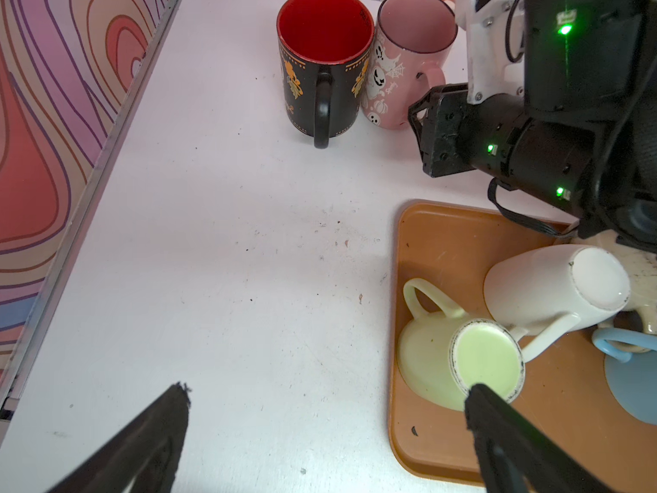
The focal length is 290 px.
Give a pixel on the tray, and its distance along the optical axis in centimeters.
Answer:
(426, 236), 35.3 centimeters

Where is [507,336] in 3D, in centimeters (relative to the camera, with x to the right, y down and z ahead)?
(13.7, 6.4, 22.2)

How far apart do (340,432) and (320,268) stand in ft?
0.52

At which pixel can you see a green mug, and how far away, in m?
(447,356), 0.220 m

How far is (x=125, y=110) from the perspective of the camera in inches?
16.96

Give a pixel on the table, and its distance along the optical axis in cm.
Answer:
(225, 253), 33.5 cm

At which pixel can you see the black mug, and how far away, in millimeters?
[323, 75], 288 millimeters

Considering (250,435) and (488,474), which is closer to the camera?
(488,474)

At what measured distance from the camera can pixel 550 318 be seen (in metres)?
0.27

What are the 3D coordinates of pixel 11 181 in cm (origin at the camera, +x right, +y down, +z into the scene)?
(-33.5, -6.4, 29.9)

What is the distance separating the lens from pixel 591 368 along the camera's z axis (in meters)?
0.32

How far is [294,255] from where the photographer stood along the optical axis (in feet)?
1.11

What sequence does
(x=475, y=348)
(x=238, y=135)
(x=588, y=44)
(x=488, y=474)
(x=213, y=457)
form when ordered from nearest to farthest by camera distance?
(x=488, y=474)
(x=588, y=44)
(x=475, y=348)
(x=213, y=457)
(x=238, y=135)

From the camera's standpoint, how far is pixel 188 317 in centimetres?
31.2

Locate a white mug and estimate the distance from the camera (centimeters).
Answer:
(546, 290), 26.1 centimeters

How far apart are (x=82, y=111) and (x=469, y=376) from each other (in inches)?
20.55

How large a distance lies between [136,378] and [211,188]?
8.21 inches

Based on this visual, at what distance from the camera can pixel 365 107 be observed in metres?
0.39

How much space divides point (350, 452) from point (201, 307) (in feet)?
0.68

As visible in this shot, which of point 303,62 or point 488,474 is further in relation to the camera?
point 303,62

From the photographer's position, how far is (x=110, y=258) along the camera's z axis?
1.065 feet

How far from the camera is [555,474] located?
0.06 meters
